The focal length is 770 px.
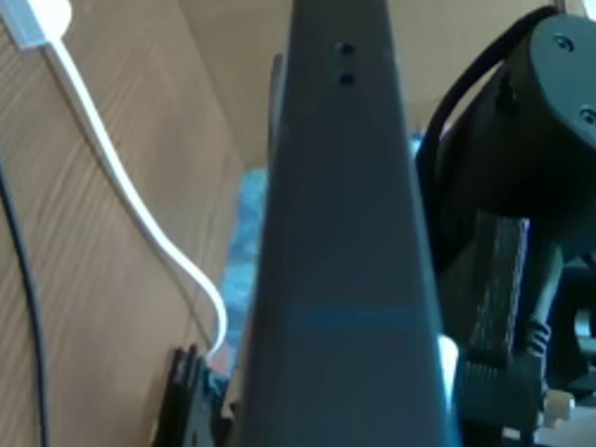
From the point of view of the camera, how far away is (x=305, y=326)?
6.7cm

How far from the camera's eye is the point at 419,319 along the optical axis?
0.067 m

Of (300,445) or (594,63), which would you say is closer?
(300,445)

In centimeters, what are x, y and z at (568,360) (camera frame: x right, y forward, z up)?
(9.6, 27.3, -4.8)

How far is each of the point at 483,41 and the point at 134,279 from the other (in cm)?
53.9

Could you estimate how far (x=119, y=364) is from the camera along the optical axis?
0.569m

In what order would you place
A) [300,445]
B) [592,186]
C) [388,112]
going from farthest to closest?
[592,186]
[388,112]
[300,445]

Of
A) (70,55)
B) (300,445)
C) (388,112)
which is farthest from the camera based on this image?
(70,55)

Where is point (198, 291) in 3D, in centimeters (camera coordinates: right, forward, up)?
(-9.6, 75.8, -6.4)

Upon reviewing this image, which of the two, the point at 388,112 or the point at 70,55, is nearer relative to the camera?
the point at 388,112

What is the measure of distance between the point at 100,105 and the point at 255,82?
37.1 centimetres

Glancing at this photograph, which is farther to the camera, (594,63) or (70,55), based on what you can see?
(70,55)

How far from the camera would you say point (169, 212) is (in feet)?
2.412

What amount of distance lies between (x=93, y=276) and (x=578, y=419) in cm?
33.9

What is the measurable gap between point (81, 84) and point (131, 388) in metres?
0.237

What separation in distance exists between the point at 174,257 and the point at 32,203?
8.01 inches

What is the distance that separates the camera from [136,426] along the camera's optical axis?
57.3cm

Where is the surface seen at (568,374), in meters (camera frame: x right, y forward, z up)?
(0.096, 0.272, -0.053)

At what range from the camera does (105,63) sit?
661 millimetres

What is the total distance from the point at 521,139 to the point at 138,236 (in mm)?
488

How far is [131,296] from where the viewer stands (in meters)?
0.615

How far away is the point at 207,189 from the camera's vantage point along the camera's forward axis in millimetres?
857

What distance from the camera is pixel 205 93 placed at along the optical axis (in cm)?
93.9
